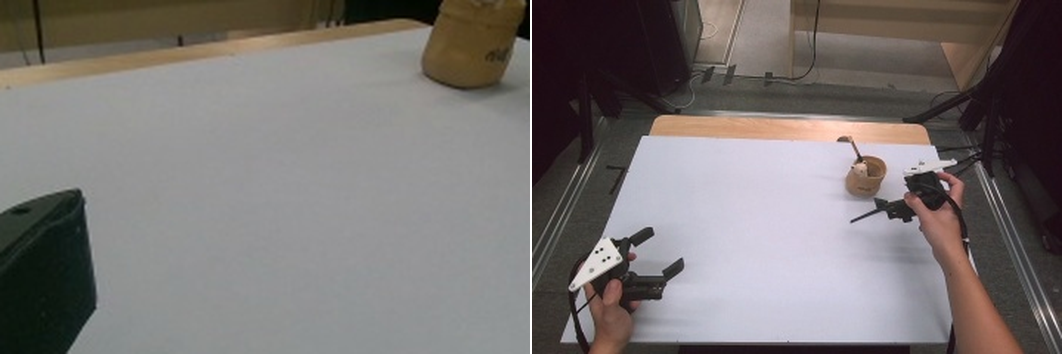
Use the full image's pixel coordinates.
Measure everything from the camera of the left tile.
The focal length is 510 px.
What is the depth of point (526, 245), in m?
0.271
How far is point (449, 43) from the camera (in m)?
0.457
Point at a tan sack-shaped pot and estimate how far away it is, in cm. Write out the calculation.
Position in the image: (472, 38)
Edge pixels: (457, 85), (482, 5)
Size in pixels = sqrt((482 - 457)**2 + (85 - 5)**2) = 84 px
Physical size ~ 7.1 cm
Depth = focal length * physical size / size in pixels = 510 * 7.1 / 84 = 43.1 cm
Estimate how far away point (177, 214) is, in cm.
26.3
